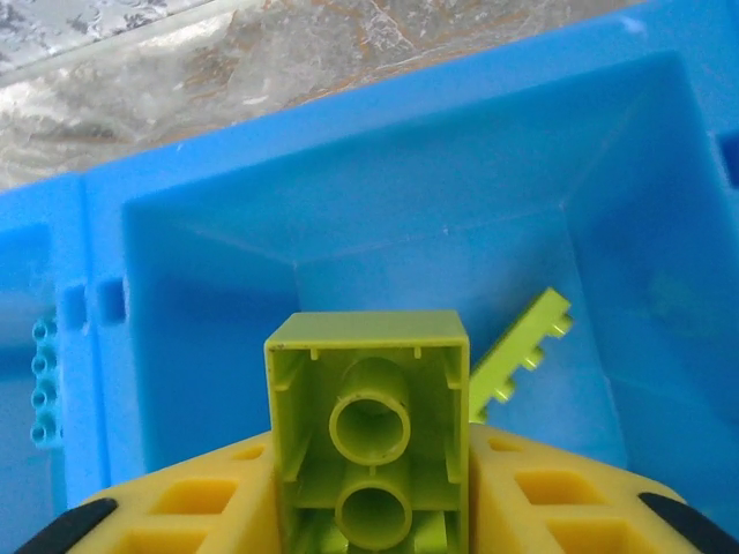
Q1. I want to know how far the lime green brick at <371, 439> is from the camera. [inches]
A1. About 3.1 inches.

Q2. Check whether the distance from the camera to pixel <405, 417> exceeds 1 inch. Write 1 for yes and 0 for no.
A2. 1

Q3. How far is the green plate at <520, 346> from me, looking through this camera? [inches]
A3. About 6.4 inches.

Q4. camera to pixel <161, 341> distance pls
[inches]
A4. About 4.6 inches.

Q5. Could you estimate how far pixel <497, 89> is from the camera? [inches]
A5. About 3.8 inches.

Q6. Which of these is closer to the viewer: pixel <204, 451> or pixel <262, 420>?
A6. Pixel <204, 451>.

Q7. Which is the closer of the two, pixel <152, 75> or pixel <361, 453>?
A7. Pixel <361, 453>.

Q8. How long would a straight line from the lime green brick at <371, 439> to the green plate at <520, 346> be? [inches]
A8. About 4.0 inches.

